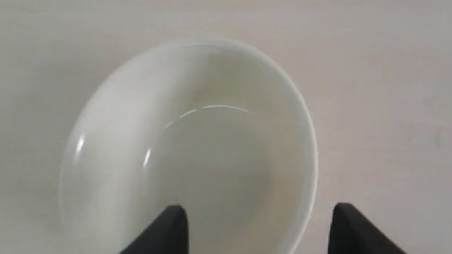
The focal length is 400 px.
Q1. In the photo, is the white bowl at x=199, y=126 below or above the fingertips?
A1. above

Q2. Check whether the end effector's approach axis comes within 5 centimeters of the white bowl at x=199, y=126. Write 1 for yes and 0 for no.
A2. 1

